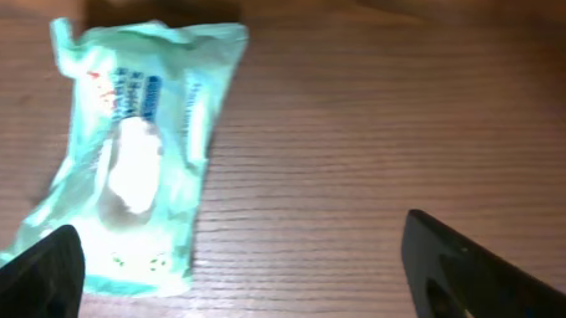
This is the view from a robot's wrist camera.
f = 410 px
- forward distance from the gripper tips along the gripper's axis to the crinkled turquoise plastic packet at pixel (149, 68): 65 millimetres.
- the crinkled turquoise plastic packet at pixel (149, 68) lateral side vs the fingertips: Left.
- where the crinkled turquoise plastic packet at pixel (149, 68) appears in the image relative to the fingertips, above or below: Above.
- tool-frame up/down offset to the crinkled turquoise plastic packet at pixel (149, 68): Up: 24 millimetres.
